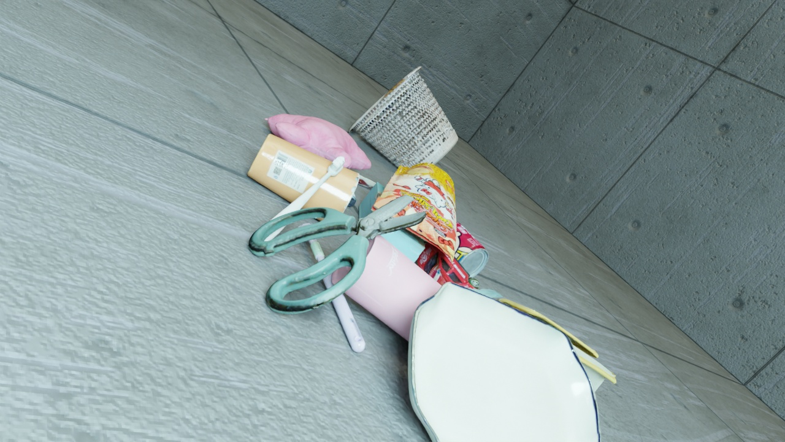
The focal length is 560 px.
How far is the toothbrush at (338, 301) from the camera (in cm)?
56.4
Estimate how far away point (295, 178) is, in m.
0.660
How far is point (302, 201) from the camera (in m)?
0.609
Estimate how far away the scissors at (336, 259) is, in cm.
52.4
